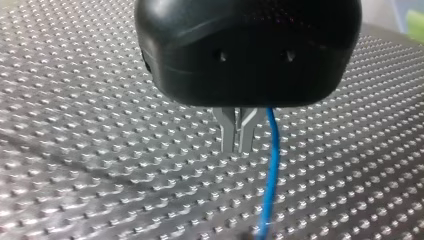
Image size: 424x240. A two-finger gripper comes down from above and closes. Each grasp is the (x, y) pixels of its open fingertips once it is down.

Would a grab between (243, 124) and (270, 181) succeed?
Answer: No

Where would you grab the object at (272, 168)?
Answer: [[260, 123], [289, 183]]

